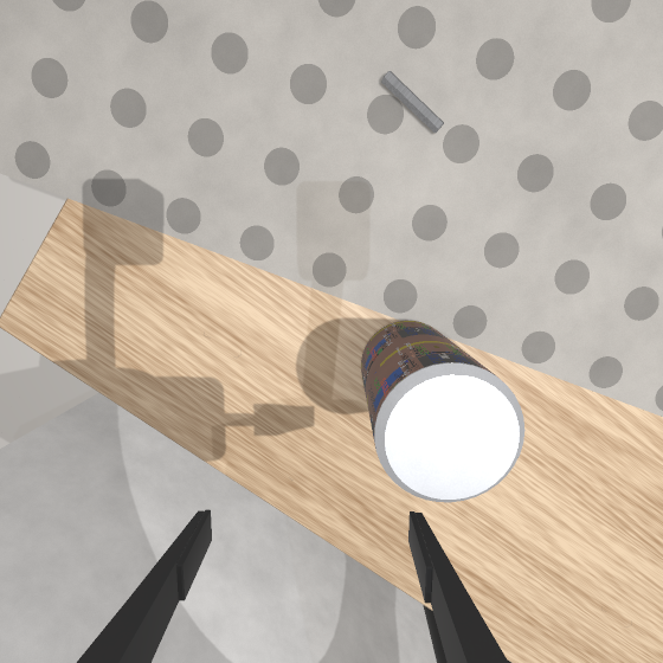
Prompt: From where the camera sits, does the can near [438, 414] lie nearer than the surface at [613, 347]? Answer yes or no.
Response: yes

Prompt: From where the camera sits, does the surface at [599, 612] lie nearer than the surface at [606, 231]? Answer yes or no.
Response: no

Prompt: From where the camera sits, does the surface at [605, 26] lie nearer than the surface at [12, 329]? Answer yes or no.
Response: yes

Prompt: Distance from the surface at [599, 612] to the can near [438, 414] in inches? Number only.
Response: 12

